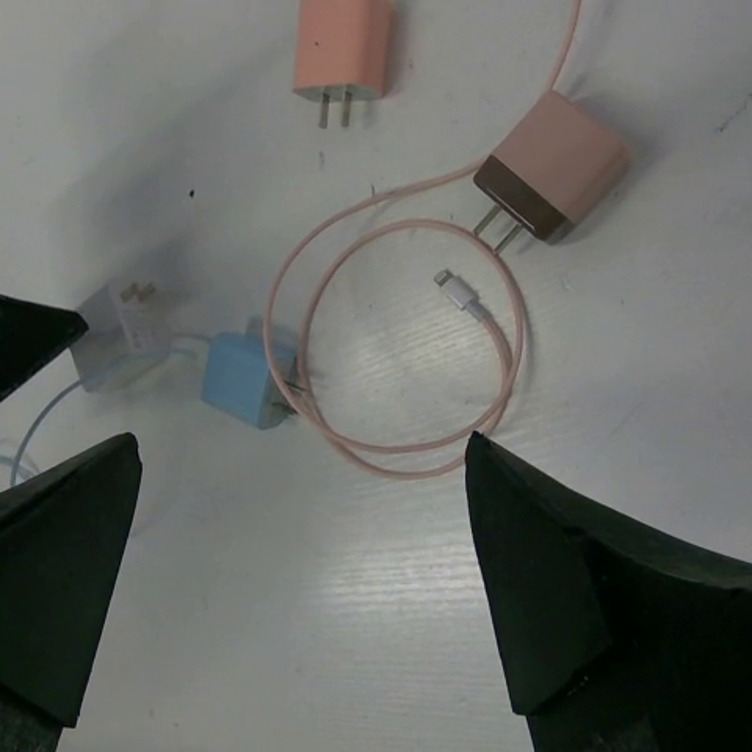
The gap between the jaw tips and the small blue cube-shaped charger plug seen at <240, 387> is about 18.1cm.
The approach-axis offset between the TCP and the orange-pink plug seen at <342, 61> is 20.6cm.
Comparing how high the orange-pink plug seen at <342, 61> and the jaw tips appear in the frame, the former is higher.
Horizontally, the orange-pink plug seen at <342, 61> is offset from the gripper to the right.
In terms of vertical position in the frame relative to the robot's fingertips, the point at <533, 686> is further down.
